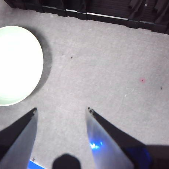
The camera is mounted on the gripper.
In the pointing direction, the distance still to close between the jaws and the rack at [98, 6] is 30.3 cm.
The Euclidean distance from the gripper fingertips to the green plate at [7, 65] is 34.5 cm.
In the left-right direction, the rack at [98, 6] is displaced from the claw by 7.9 cm right.
